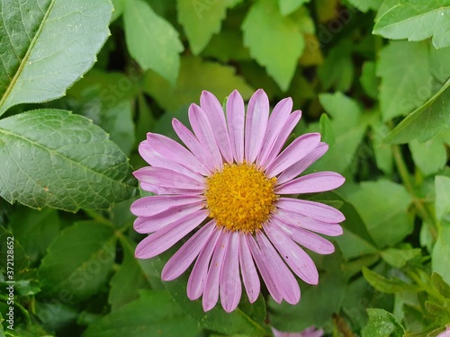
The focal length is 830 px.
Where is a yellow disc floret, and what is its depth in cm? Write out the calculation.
Position in the image: (240, 197)
Edge pixels: (207, 182), (271, 211)
Apparent size = sqrt((271 - 207)^2 + (211 - 182)^2) = 70 px
Real size: about 1.5 cm
Depth = focal length * real size / apparent size = 830 * 1.5 / 70 = 17.8 cm
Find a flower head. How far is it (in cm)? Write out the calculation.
Position in the image: (236, 201)
Edge pixels: (207, 92), (256, 298)
Apparent size = sqrt((256 - 207)^2 + (298 - 92)^2) = 212 px
Real size: about 4.4 cm
Depth = focal length * real size / apparent size = 830 * 4.4 / 212 = 17.2 cm
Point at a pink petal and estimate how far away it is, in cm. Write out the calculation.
Position in the image: (230, 274)
Edge pixels: (229, 312), (233, 232)
Apparent size = sqrt((233 - 229)^2 + (312 - 232)^2) = 80 px
Real size: about 1.7 cm
Depth = focal length * real size / apparent size = 830 * 1.7 / 80 = 17.6 cm
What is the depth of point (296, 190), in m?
0.170
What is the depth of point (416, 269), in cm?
19.6
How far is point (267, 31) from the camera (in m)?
0.220
